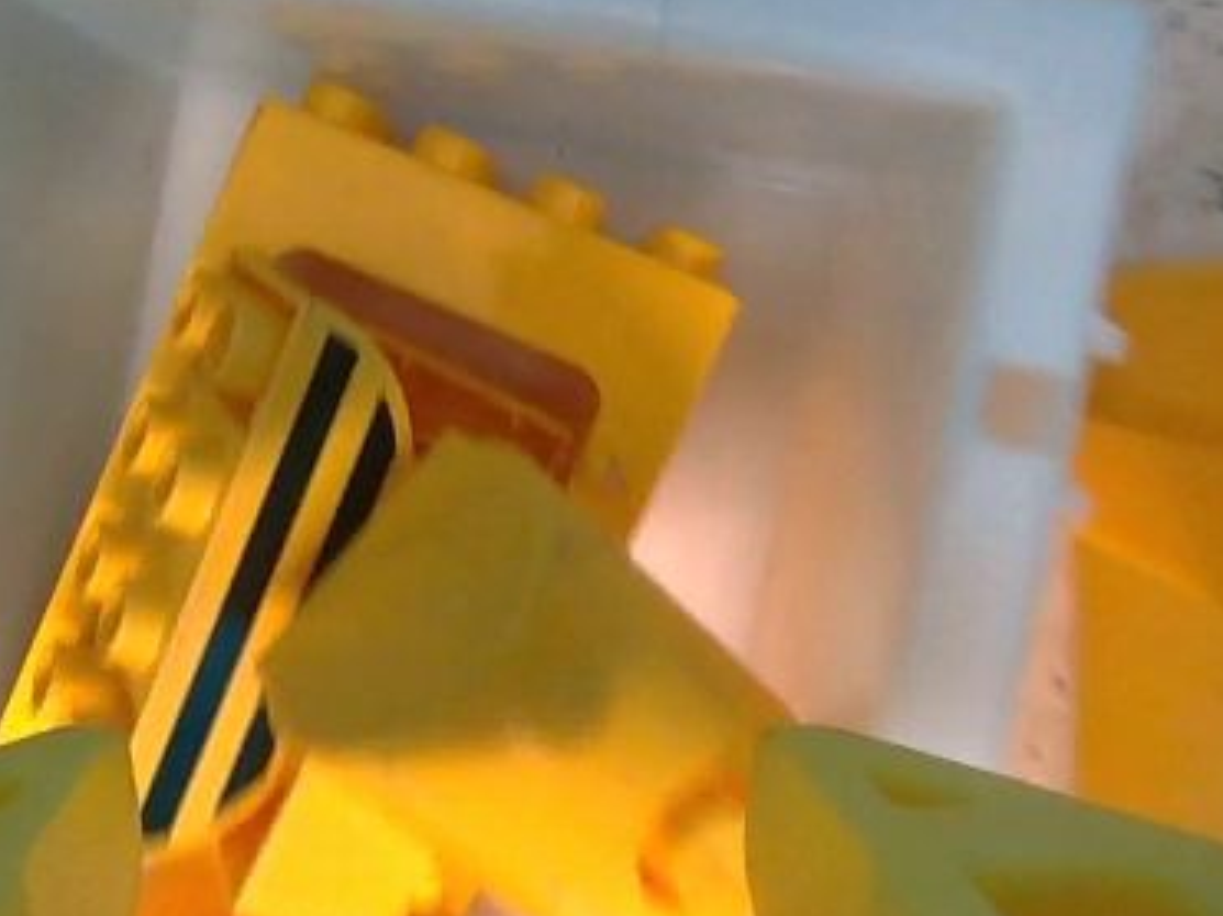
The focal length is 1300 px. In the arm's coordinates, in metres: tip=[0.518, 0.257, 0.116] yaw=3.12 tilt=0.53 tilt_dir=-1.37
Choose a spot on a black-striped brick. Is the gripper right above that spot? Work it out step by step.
Black-striped brick: pixel (235, 495)
Where the gripper would land: (470, 711)
Error right in the image ≈ -0.025 m
Error up in the image ≈ 0.017 m
Image right, in the arm's axes = (cos(yaw), sin(yaw)) = (cos(3.12), sin(3.12)) = (-1.000, 0.022)
Image up, in the arm's axes = (-sin(yaw), cos(yaw)) = (-0.022, -1.000)
Move = error right · image right + error up · image up = -0.025 · (-1.000, 0.022) + 0.017 · (-0.022, -1.000) = (0.025, -0.018) m
Target = tip + move = (0.518, 0.257) + (0.025, -0.018) = (0.543, 0.239) m
Distance to move = √(0.025² + (-0.018)²) = 0.031 m
Lined up (within 0.02 m)? 0.031 ≥ 0.02, so no
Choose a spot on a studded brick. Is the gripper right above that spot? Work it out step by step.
Studded brick: pixel (482, 281)
Where the gripper would land: (470, 711)
Error right in the image ≈ -0.002 m
Error up in the image ≈ 0.041 m
Image right, in the arm's axes = (cos(yaw), sin(yaw)) = (cos(3.12), sin(3.12)) = (-1.000, 0.022)
Image up, in the arm's axes = (-sin(yaw), cos(yaw)) = (-0.022, -1.000)
Move = error right · image right + error up · image up = -0.002 · (-1.000, 0.022) + 0.041 · (-0.022, -1.000) = (0.001, -0.041) m
Target = tip + move = (0.518, 0.257) + (0.001, -0.041) = (0.519, 0.216) m
Distance to move = √(0.001² + (-0.041)²) = 0.041 m
Lined up (within 0.02 m)? 0.041 ≥ 0.02, so no
